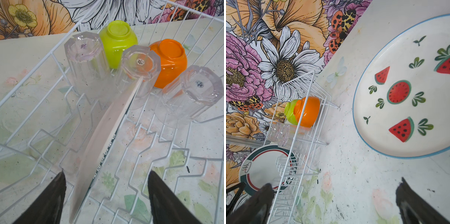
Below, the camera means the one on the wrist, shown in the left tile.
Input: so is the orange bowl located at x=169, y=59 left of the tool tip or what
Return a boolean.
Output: false
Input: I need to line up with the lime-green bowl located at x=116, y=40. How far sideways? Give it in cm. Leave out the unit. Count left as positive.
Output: -2.5
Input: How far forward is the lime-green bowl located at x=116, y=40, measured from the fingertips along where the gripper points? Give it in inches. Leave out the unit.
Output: 9.6
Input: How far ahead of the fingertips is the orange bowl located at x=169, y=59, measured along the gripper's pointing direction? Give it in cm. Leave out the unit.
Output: 21.1
